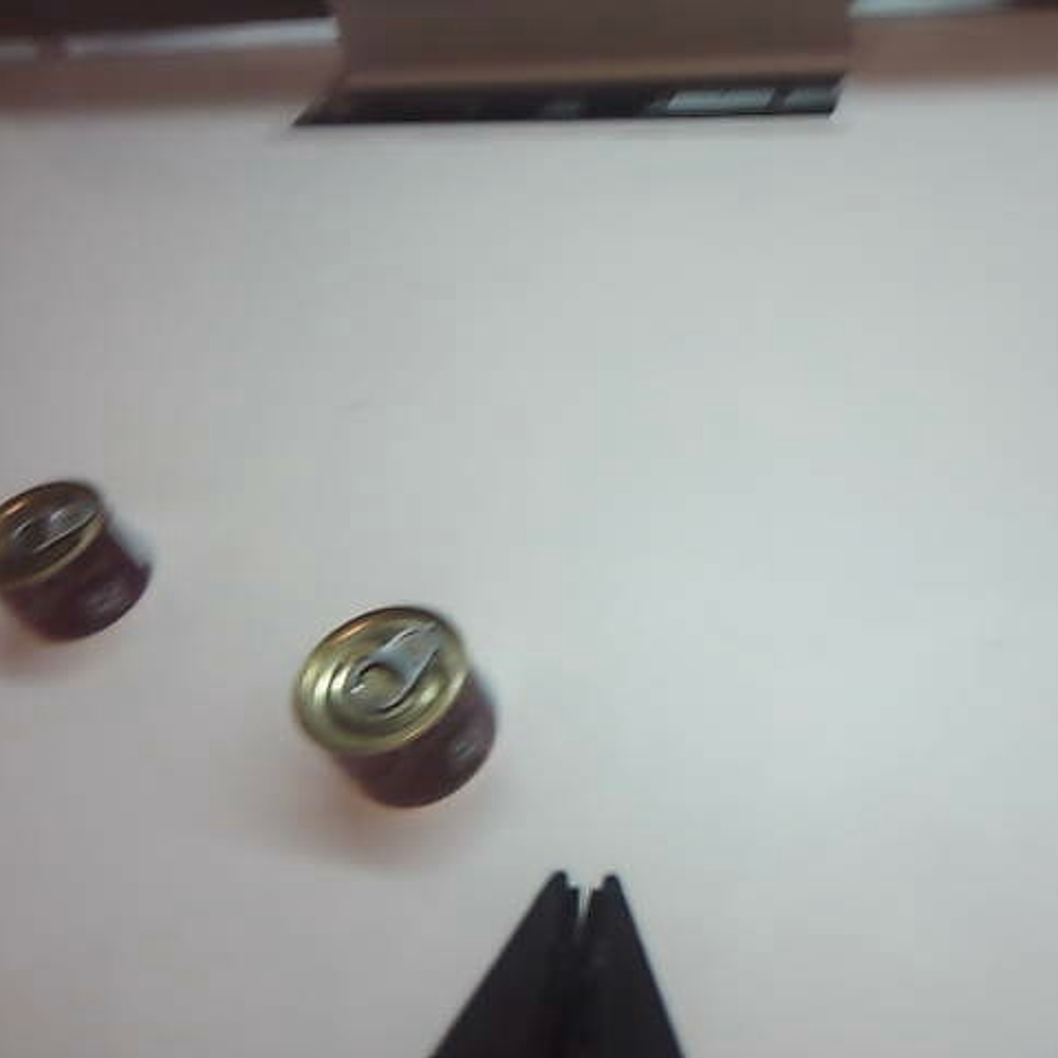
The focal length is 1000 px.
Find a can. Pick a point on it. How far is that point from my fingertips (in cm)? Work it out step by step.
Where the fingertips would meet: pixel (586, 916), depth: about 9.6 cm
Can: pixel (391, 699), depth: about 30.5 cm
Forward = object depth - fingertip depth = 30.5 - 9.6 = 20.9 cm
Right of the fingertips: about -7.9 cm
Down from the fingertips: about 1.6 cm
Straight-line distance = sqrt(forward^2 + right^2 + down^2) = sqrt(20.9^2 + (-7.9)^2 + 1.6^2) = 22.4 cm
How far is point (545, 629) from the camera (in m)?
0.360
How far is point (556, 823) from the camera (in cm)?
30.9
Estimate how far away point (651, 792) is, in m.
0.310
